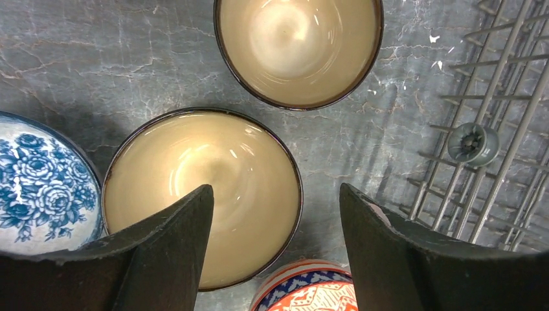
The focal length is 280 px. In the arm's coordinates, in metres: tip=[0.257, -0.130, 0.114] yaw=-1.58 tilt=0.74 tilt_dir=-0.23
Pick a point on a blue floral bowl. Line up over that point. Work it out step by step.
Blue floral bowl: at (50, 210)
Where the gripper would land: (257, 165)
Gap right in the picture ~ -0.160 m
Gap up in the picture ~ -0.033 m
Picture right, in the arm's axes = (cos(yaw), sin(yaw)) = (cos(-1.58), sin(-1.58)) = (-0.009, -1.000)
Picture up, in the arm's axes = (-sin(yaw), cos(yaw)) = (1.000, -0.009)
Move = gap right * picture right + gap up * picture up = -0.160 * (-0.009, -1.000) + (-0.033) * (1.000, -0.009) = (-0.032, 0.160) m
Target = tip + move = (0.257, -0.130) + (-0.032, 0.160) = (0.225, 0.030) m
Length of the move = sqrt((-0.032)**2 + 0.160**2) = 0.163 m
Lined up before moving (within 0.02 m)? 0.163 >= 0.02, so no
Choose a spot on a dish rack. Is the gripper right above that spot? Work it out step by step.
Dish rack: at (502, 213)
Where the gripper would land: (257, 165)
Gap right in the picture ~ 0.288 m
Gap up in the picture ~ -0.075 m
Picture right, in the arm's axes = (cos(yaw), sin(yaw)) = (cos(-1.58), sin(-1.58)) = (-0.009, -1.000)
Picture up, in the arm's axes = (-sin(yaw), cos(yaw)) = (1.000, -0.009)
Move = gap right * picture right + gap up * picture up = 0.288 * (-0.009, -1.000) + (-0.075) * (1.000, -0.009) = (-0.078, -0.287) m
Target = tip + move = (0.257, -0.130) + (-0.078, -0.287) = (0.179, -0.417) m
Length of the move = sqrt((-0.078)**2 + (-0.287)**2) = 0.297 m
Lined up (within 0.02 m)? 0.297 >= 0.02, so no
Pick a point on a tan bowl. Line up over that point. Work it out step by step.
Tan bowl: at (300, 45)
Where the gripper would land: (257, 165)
Gap right in the picture ~ 0.038 m
Gap up in the picture ~ 0.094 m
Picture right, in the arm's axes = (cos(yaw), sin(yaw)) = (cos(-1.58), sin(-1.58)) = (-0.009, -1.000)
Picture up, in the arm's axes = (-sin(yaw), cos(yaw)) = (1.000, -0.009)
Move = gap right * picture right + gap up * picture up = 0.038 * (-0.009, -1.000) + 0.094 * (1.000, -0.009) = (0.094, -0.039) m
Target = tip + move = (0.257, -0.130) + (0.094, -0.039) = (0.351, -0.169) m
Length of the move = sqrt(0.094**2 + (-0.039)**2) = 0.102 m
Lined up before moving (within 0.02 m)? 0.102 >= 0.02, so no
